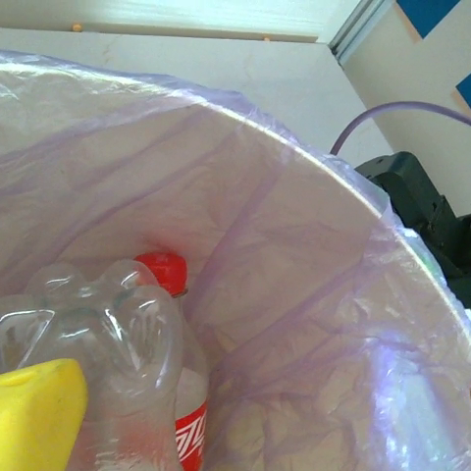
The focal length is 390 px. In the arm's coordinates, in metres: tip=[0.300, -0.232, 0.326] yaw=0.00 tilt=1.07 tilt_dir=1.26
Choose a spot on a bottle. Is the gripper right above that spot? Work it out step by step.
Bottle: at (117, 323)
Going straight down, the gripper lands at: (102, 441)
Gap right in the image: about -0.029 m (as if seen from straight overhead; perspective puts the point's pixel right of the landing spot)
Gap up in the image: about 0.037 m
Image right, in the arm's axes = (cos(yaw), sin(yaw)) = (cos(0.00), sin(0.00)) = (1.000, 0.000)
Image up, in the arm's axes = (-sin(yaw), cos(yaw)) = (0.000, 1.000)
Move = gap right * image right + gap up * image up = -0.029 * (1.000, 0.000) + 0.037 * (0.000, 1.000) = (-0.029, 0.037) m
Goal = tip + move = (0.300, -0.232) + (-0.029, 0.037) = (0.271, -0.195) m
Distance to move = sqrt((-0.029)^2 + 0.037^2) = 0.047 m
Lined up (within 0.02 m)? 0.047 >= 0.02, so no
